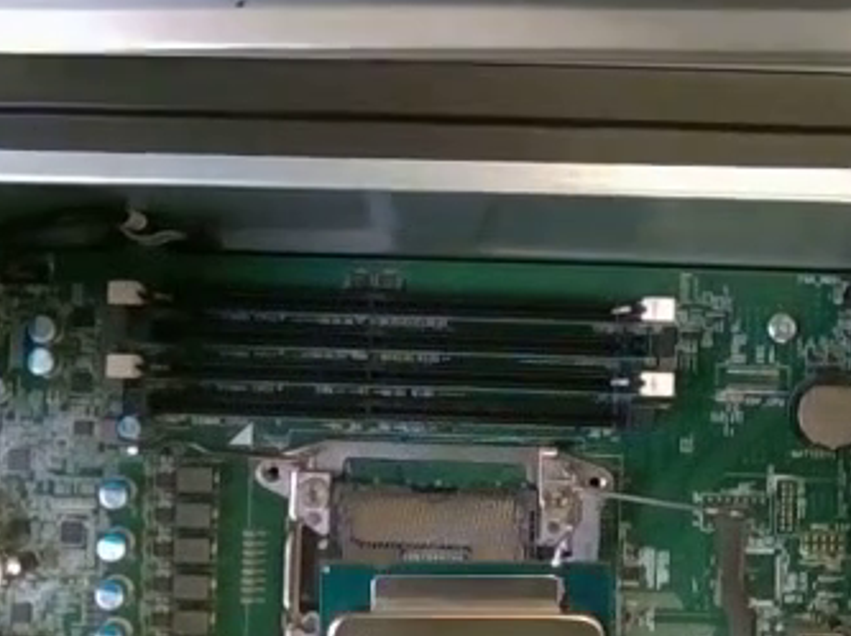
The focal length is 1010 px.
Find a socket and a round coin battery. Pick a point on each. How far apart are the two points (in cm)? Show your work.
Socket: pixel (430, 509), depth ≈ 28.8 cm
Round coin battery: pixel (829, 417), depth ≈ 28.6 cm
Gap in the image plane ≈ 11.7 cm
Depth gap = 28.8 − 28.6 = 0.2 cm
Straight-line distance = √(gap in the image plane² + depth gap²) = √(11.7² + 0.2²) = 11.7 cm
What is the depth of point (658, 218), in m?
0.23
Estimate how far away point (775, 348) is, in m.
0.29
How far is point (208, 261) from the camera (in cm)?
29.6
